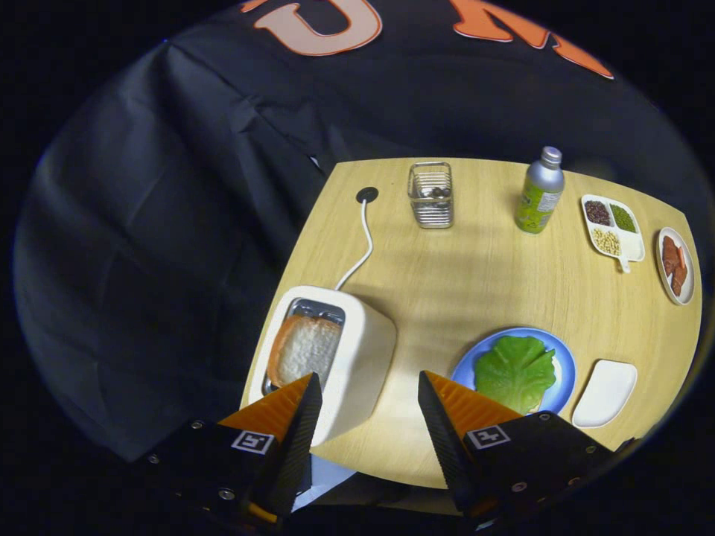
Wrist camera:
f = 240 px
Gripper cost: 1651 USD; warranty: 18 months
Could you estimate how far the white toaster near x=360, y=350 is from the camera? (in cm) Around 24.4 centimeters.
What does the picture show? A gripper's two jaws reach over a light wooden table holding a white appliance with bread in it, a plate of leafy greens, a bottle, a wire basket and small dishes of food.
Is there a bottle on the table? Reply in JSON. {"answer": "yes"}
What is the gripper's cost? 1651 USD
